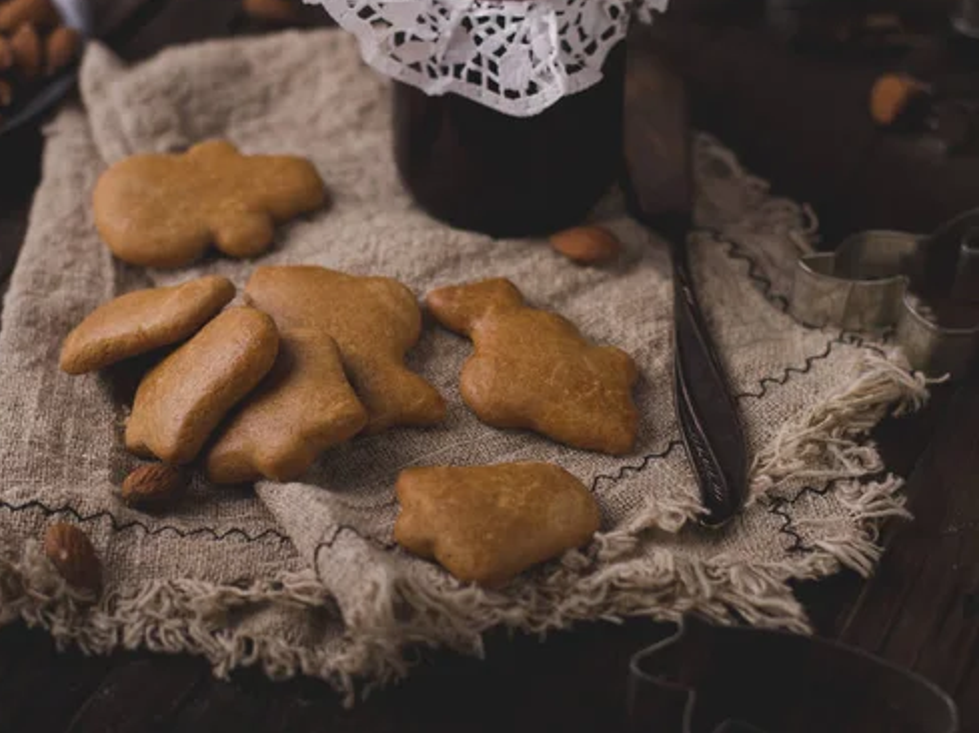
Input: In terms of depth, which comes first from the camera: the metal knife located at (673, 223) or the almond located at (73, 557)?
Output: The almond is the nearer one.
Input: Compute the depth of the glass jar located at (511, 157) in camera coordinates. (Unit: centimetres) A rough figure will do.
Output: Around 64 cm.
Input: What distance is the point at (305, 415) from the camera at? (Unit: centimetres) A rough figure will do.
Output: That's 57 cm.
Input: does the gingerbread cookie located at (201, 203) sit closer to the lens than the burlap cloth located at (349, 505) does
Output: no
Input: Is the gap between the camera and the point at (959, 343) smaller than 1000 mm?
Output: yes
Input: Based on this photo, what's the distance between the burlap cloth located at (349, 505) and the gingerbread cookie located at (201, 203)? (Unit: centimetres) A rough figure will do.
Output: Around 14 cm.
